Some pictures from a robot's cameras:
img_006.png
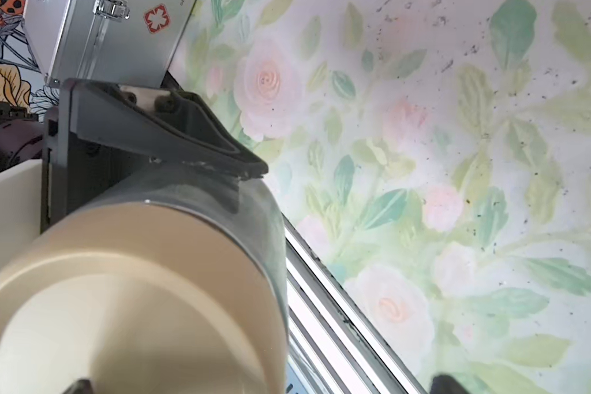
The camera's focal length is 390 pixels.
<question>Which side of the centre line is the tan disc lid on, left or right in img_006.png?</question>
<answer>left</answer>
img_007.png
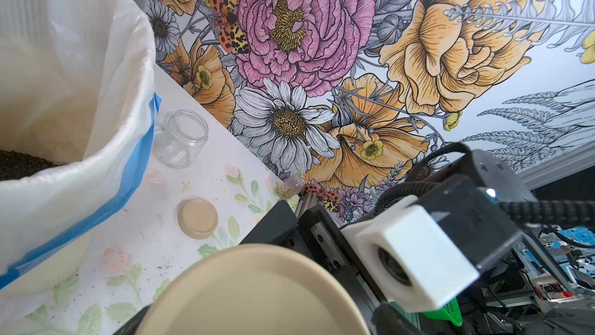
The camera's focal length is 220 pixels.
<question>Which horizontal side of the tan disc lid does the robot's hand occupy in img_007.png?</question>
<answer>right</answer>
